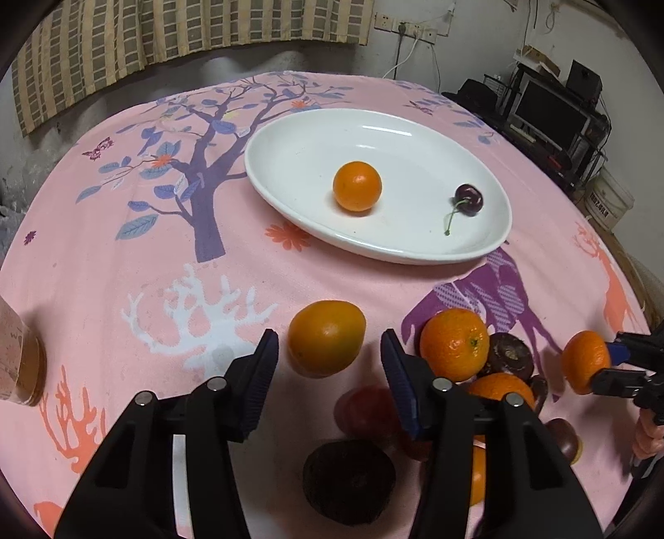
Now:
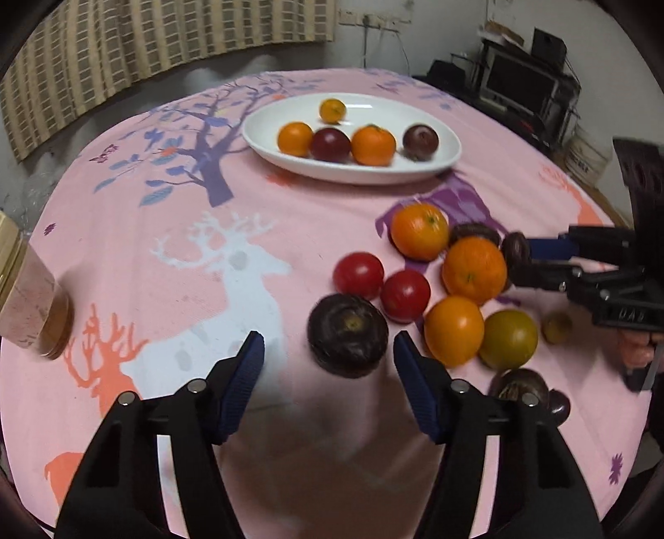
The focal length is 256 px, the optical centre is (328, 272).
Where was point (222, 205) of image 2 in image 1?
[210, 263]
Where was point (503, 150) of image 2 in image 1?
[542, 205]
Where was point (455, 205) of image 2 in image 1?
[494, 291]
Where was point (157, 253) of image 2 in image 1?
[129, 319]
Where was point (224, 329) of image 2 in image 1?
hidden
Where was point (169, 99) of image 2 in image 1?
[182, 89]
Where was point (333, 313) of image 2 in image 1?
[335, 471]
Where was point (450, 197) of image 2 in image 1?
[490, 279]
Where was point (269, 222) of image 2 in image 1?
[266, 305]
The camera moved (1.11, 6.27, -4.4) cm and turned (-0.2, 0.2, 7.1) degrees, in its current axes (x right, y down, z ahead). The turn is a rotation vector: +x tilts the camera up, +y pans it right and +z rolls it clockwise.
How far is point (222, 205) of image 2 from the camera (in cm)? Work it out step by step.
In image 1: (210, 263)
Lens distortion: too large to triangulate
Estimated depth ≈ 20.8 cm
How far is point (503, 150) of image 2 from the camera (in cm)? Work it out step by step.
In image 1: (542, 205)
Lens distortion: too large to triangulate
Estimated depth ≈ 30.7 cm
